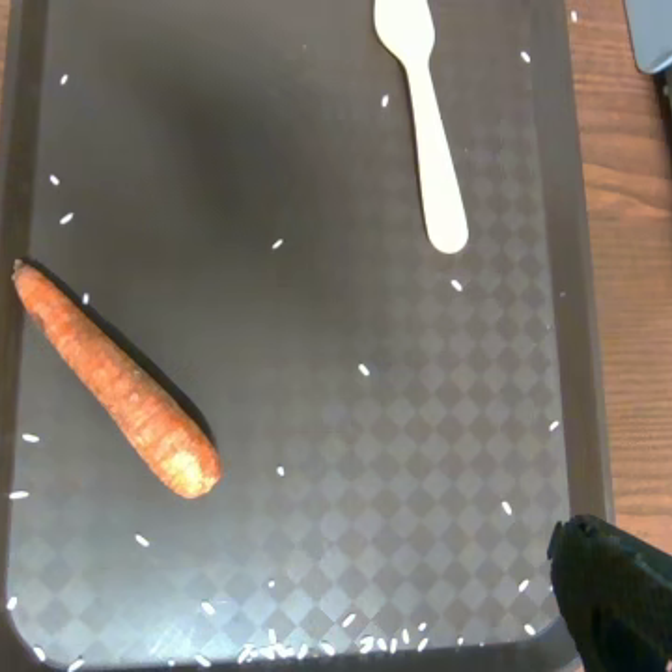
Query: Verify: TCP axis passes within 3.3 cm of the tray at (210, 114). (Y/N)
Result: N.
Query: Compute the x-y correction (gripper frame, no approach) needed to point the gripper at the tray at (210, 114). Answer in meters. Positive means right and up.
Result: -0.028, 0.038
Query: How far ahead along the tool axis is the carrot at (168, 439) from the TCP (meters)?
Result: 0.134
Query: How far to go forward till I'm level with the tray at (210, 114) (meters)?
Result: 0.256
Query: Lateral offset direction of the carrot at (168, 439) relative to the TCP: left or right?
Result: left
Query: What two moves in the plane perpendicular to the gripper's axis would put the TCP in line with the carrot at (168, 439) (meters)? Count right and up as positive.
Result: -0.039, -0.075
